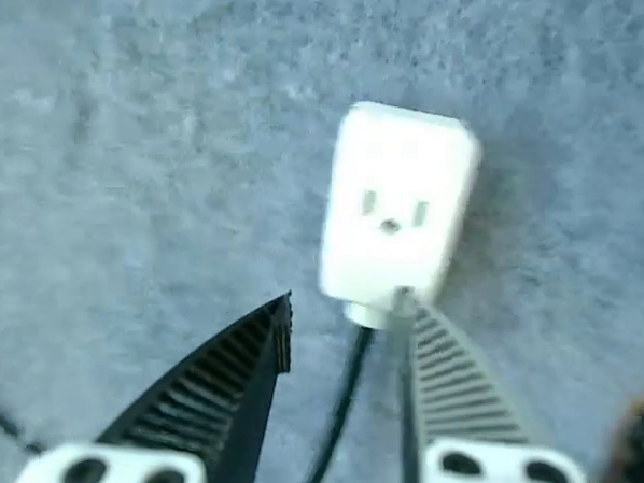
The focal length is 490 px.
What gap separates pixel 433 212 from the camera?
11.5 cm

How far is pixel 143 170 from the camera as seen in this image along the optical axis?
0.14m

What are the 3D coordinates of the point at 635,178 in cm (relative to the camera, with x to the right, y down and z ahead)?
(7.5, -1.5, 11.7)

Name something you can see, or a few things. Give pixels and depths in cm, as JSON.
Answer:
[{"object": "white outlet socket", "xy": [399, 201], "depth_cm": 11.6}, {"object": "carpet", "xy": [110, 147], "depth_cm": 14.4}]

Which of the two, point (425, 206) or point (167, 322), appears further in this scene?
point (167, 322)

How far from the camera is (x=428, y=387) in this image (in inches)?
3.75

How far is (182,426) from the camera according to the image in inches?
3.36

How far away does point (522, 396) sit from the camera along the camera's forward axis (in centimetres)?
14.0

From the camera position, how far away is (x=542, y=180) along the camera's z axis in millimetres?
122

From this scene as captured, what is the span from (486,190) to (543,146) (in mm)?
16

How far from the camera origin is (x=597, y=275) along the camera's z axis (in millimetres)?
125

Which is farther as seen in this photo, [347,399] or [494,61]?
[347,399]

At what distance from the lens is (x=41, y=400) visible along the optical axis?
0.591 ft

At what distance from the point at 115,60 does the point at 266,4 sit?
4.6cm

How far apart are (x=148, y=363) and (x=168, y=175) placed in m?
0.07

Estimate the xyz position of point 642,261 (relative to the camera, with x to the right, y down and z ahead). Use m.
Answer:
(0.079, 0.005, 0.122)

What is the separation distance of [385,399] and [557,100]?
9.6 cm

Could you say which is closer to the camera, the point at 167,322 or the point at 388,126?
the point at 388,126
